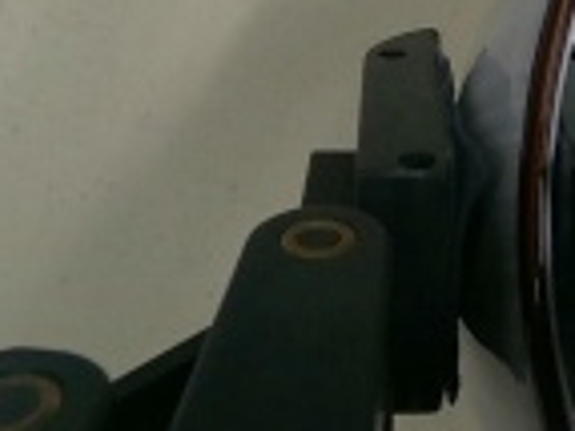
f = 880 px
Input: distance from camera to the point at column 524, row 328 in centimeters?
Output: 7.7 cm
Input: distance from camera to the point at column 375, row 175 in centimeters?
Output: 8.0 cm
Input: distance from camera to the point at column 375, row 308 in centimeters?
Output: 6.7 cm
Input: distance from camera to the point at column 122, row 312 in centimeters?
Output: 15.1 cm
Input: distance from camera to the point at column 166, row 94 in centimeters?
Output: 14.5 cm
